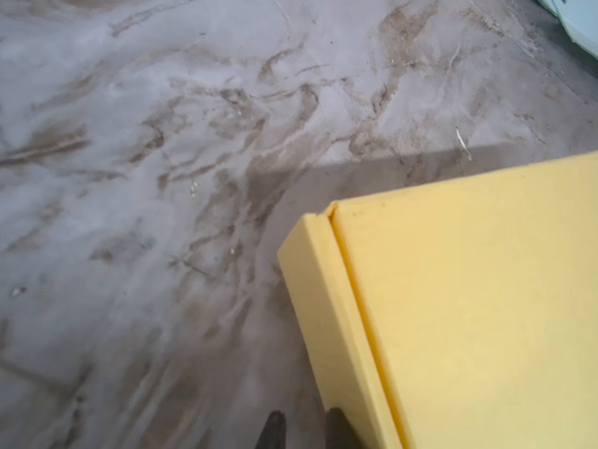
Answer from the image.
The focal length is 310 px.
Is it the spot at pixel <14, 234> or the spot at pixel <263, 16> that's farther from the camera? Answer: spot at pixel <263, 16>
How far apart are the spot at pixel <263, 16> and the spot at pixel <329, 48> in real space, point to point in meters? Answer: 0.035
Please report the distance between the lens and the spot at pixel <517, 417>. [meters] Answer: 0.091
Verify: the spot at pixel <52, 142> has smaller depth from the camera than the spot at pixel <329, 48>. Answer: yes
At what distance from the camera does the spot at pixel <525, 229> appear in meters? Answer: 0.117
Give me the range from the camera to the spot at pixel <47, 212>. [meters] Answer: 0.110
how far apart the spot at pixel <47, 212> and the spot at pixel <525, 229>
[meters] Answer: 0.173
